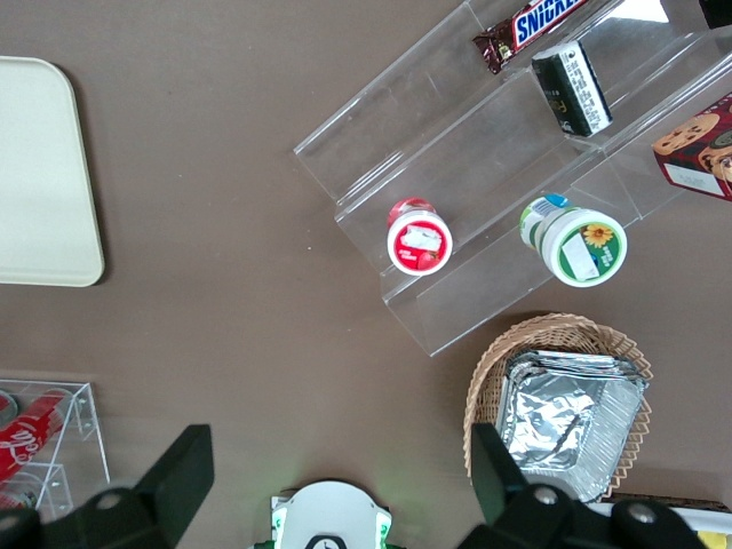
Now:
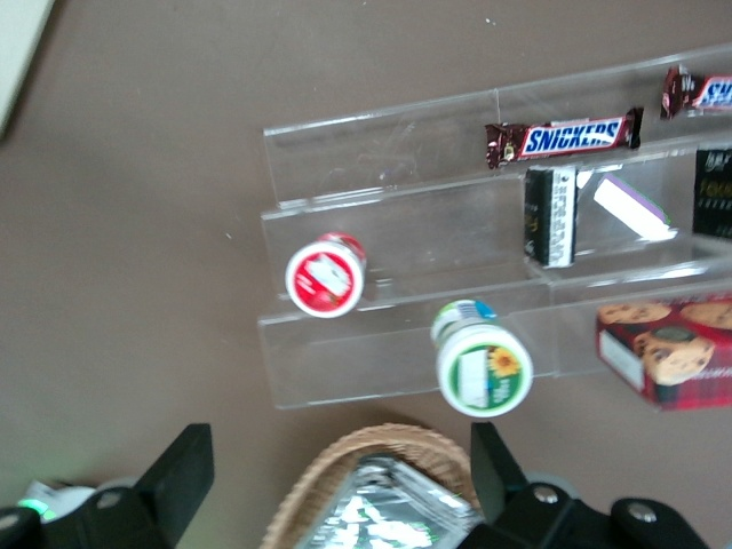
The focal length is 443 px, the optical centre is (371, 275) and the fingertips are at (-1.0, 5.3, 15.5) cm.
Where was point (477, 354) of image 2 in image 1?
[574, 239]
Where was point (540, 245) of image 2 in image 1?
[576, 120]
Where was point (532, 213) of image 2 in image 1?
[555, 97]
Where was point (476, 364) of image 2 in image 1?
[577, 246]
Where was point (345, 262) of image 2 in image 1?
[429, 222]
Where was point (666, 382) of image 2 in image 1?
out of view
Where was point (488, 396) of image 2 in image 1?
[599, 264]
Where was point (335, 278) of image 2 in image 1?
[428, 238]
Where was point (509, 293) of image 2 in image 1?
[569, 174]
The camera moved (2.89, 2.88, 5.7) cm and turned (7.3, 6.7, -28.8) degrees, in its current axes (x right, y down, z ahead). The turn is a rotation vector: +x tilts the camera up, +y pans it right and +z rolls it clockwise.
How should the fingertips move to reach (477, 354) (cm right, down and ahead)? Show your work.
In image 1: (574, 239)
Lens distortion: small
Without the rotation = (574, 239) rotated by (-7.3, -6.7, 28.8) degrees = (497, 380)
Disparity in y = 380 - 354 = 26 px
Pixels from centre = 380 - 275 = 105 px
Depth = (focal length × move down - pixels from centre × move ahead) / disparity = (443 × 2.88 - 105 × 5.7) / 26 = (1275.84 - 598.5) / 26 = 677.34 / 26 = 26.1 cm
Right of the camera = (x - centre x) × depth / focal length = (477 - 371) × 26.1 / 443 = 6.2 cm
Down from the camera = (y - centre y) × depth / focal length = (354 - 275) × 26.1 / 443 = 4.7 cm
From the fingertips = (right, down, depth) - fingertips = (6.2, 4.7, 26.1) - (-1.0, 5.3, 15.5) = (7.2, -0.6, 10.6) cm
Is that point where the fingertips would close? no
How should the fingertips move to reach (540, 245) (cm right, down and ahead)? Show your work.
In image 1: (576, 120)
Lens distortion: small
Without the rotation = (576, 120) rotated by (-7.3, -6.7, 28.8) degrees = (546, 281)
Disparity in y = 281 - 245 = 36 px
Pixels from centre = 281 - 275 = 6 px
Depth = (focal length × move down - pixels from centre × move ahead) / disparity = (443 × 2.88 - 6 × 5.7) / 36 = (1275.84 - 34.2) / 36 = 1241.64 / 36 = 34.5 cm
Right of the camera = (x - centre x) × depth / focal length = (540 - 371) × 34.5 / 443 = 13.2 cm
Down from the camera = (y - centre y) × depth / focal length = (245 - 275) × 34.5 / 443 = -2.3 cm
From the fingertips = (right, down, depth) - fingertips = (13.2, -2.3, 34.5) - (-1.0, 5.3, 15.5) = (14.2, -7.6, 19.0) cm
Is that point where the fingertips would close? no
